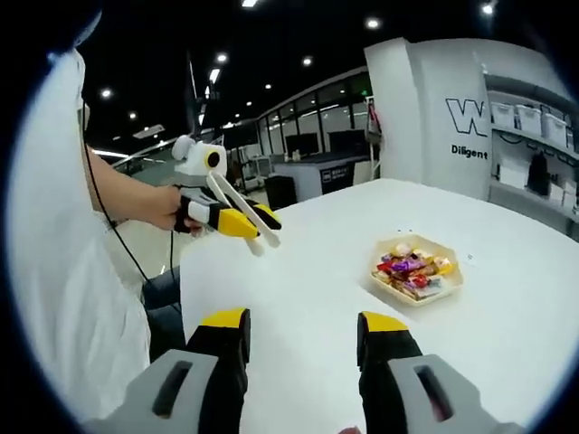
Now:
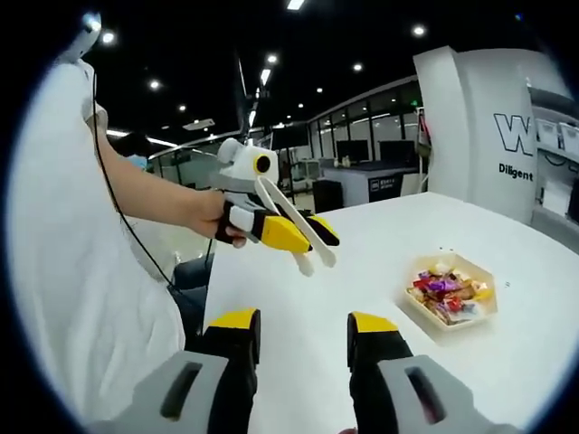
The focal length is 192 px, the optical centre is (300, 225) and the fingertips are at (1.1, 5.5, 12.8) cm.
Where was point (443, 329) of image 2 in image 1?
[413, 305]
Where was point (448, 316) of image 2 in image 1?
[415, 292]
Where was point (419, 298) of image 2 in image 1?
[385, 280]
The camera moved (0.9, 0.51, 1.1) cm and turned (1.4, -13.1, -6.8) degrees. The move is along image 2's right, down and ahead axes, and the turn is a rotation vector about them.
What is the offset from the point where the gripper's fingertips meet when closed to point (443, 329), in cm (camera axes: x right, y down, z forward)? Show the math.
In image 1: (413, 305)
Lens distortion: too large to triangulate
Depth by eye: about 19.2 cm
Right of the camera: about 21.3 cm
Down from the camera: about 15.4 cm
From the fingertips = (right, down, depth) - fingertips = (21.3, 15.4, 19.2) - (1.1, 5.5, 12.8) = (20.2, 9.9, 6.4) cm
Between the fingers? no
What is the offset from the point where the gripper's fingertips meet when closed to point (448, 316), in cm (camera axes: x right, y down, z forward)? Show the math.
In image 1: (415, 292)
Lens distortion: too large to triangulate
Depth by eye: about 20.7 cm
Right of the camera: about 23.2 cm
Down from the camera: about 14.1 cm
From the fingertips = (right, down, depth) - fingertips = (23.2, 14.1, 20.7) - (1.1, 5.5, 12.8) = (22.1, 8.6, 7.9) cm
Between the fingers? no
